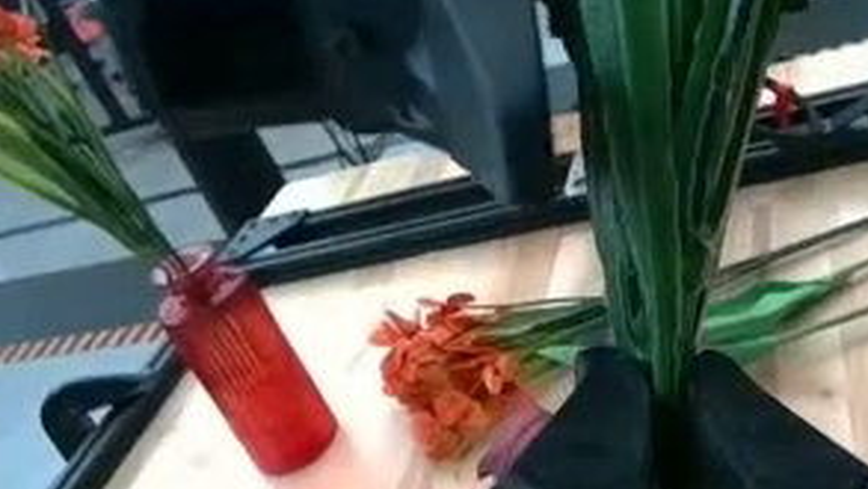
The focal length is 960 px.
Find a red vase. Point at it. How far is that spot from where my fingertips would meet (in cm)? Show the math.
Where the fingertips would meet: pixel (663, 393), depth ~ 11.0 cm
Red vase: pixel (214, 309), depth ~ 49.9 cm
Forward = object depth - fingertip depth = 49.9 - 11.0 = 38.9 cm
Right of the fingertips ~ -19.7 cm
Down from the fingertips ~ 2.5 cm
Distance = sqrt(forward**2 + right**2 + down**2) = sqrt(38.9**2 + (-19.7)**2 + 2.5**2) = 43.7 cm
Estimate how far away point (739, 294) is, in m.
0.53
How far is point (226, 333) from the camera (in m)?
0.50
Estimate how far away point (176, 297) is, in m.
0.50
